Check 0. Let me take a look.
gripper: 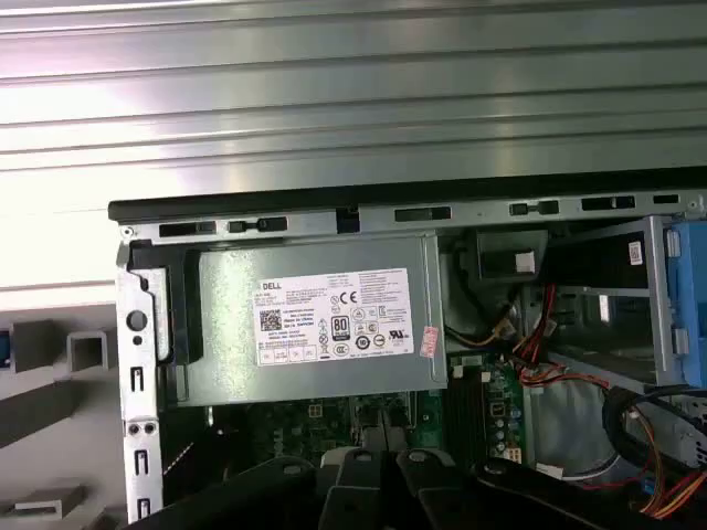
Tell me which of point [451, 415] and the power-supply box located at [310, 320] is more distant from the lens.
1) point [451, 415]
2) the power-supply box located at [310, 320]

1) point [451, 415]

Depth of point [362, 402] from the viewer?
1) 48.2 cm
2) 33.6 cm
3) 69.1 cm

2) 33.6 cm

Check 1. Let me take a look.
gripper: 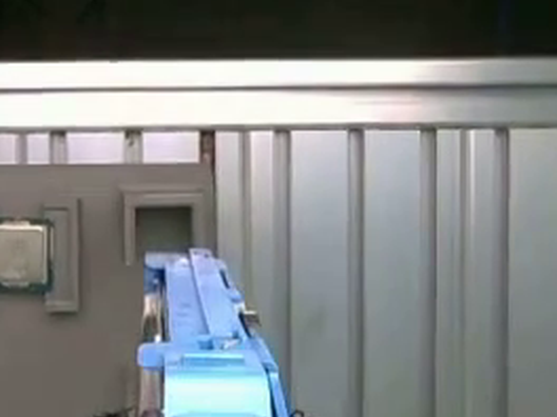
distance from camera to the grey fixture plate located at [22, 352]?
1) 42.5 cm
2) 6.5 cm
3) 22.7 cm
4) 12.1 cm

1) 42.5 cm

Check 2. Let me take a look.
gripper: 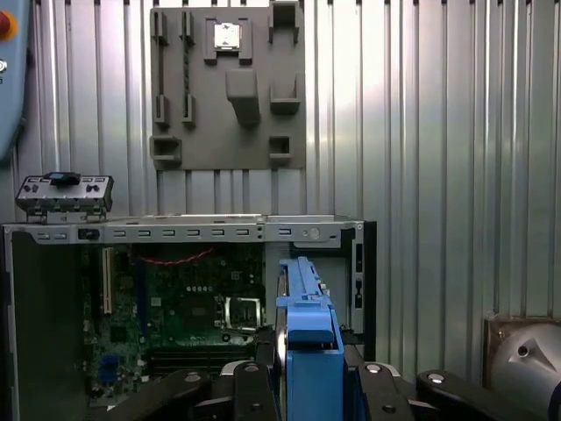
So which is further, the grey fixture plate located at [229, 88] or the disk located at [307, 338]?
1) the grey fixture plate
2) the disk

1) the grey fixture plate

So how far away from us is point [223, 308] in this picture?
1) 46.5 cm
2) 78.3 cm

1) 46.5 cm

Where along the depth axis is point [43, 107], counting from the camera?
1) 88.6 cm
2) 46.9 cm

2) 46.9 cm

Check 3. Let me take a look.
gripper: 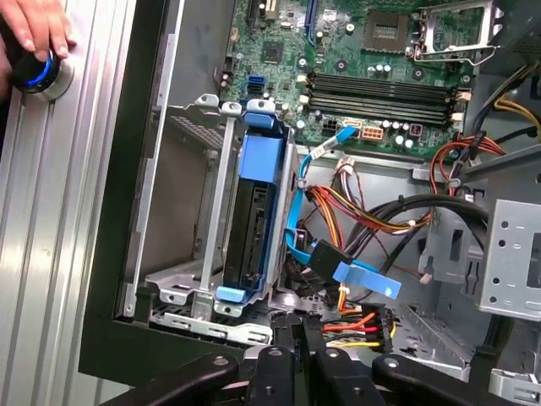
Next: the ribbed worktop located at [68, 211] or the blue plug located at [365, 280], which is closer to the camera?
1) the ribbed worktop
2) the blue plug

2) the blue plug

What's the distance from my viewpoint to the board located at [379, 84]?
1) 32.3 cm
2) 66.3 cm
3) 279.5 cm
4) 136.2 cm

1) 32.3 cm

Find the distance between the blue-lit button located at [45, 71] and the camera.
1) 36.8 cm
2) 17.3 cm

1) 36.8 cm

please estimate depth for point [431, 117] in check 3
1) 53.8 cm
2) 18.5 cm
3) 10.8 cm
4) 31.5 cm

4) 31.5 cm

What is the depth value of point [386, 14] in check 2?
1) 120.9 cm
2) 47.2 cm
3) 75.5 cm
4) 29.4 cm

2) 47.2 cm

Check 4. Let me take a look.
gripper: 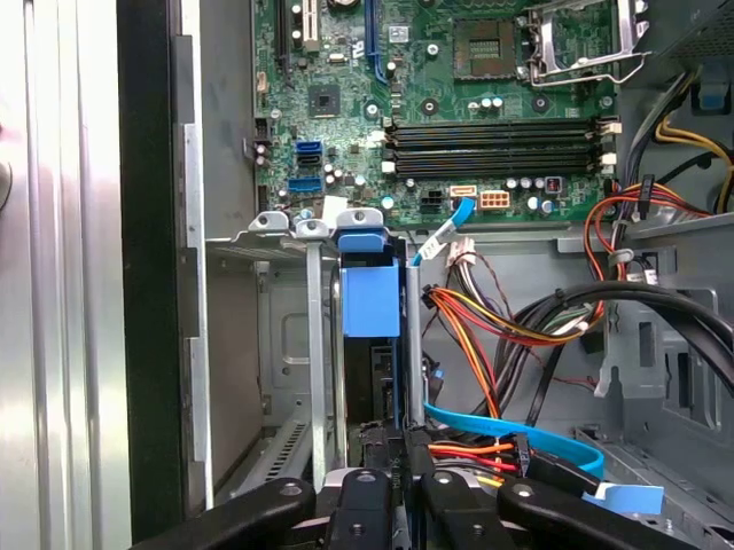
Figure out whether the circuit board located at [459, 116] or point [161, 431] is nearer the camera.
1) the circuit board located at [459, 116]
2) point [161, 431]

2) point [161, 431]

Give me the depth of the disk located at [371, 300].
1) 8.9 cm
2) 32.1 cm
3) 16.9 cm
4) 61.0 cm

3) 16.9 cm

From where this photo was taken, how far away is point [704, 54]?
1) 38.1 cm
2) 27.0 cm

2) 27.0 cm

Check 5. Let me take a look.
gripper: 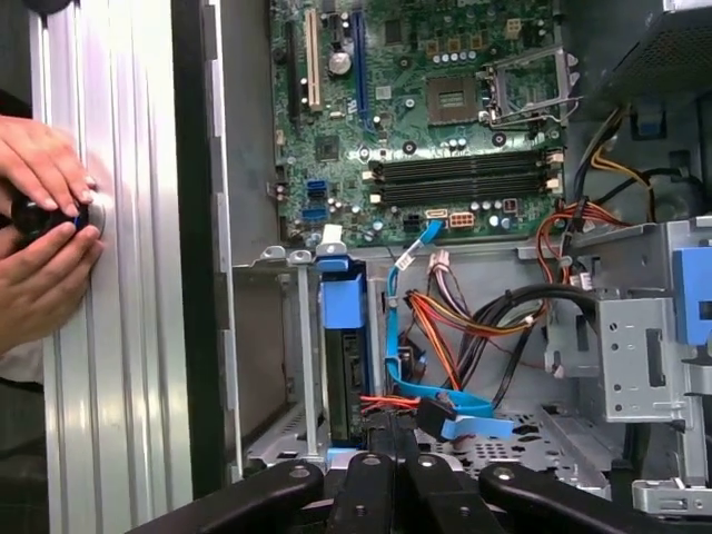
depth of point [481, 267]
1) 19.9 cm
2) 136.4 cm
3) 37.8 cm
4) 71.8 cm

3) 37.8 cm

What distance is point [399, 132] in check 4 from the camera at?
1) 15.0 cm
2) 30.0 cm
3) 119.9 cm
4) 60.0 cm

2) 30.0 cm

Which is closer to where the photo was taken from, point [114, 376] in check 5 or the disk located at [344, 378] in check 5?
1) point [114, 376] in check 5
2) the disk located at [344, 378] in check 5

2) the disk located at [344, 378] in check 5

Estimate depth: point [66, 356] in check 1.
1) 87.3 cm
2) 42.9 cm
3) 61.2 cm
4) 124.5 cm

2) 42.9 cm

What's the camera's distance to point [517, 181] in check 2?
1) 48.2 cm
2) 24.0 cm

1) 48.2 cm

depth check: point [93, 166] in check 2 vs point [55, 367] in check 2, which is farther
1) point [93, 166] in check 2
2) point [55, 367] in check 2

1) point [93, 166] in check 2

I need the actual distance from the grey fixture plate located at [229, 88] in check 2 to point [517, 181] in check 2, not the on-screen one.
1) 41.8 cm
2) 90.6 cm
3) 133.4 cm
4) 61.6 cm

1) 41.8 cm

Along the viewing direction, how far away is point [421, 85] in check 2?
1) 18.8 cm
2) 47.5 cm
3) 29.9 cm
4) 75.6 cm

2) 47.5 cm

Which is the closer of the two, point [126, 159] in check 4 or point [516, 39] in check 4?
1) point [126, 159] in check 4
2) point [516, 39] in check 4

1) point [126, 159] in check 4

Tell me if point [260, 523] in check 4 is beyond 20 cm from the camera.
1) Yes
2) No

2) No

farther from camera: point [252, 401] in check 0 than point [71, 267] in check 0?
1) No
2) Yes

1) No

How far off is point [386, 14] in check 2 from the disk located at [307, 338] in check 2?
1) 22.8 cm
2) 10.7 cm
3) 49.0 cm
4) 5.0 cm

3) 49.0 cm

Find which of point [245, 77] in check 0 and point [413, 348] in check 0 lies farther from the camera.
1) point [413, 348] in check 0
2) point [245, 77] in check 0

2) point [245, 77] in check 0

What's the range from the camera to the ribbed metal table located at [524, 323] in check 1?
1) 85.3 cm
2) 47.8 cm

2) 47.8 cm

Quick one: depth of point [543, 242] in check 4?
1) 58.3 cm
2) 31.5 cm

2) 31.5 cm

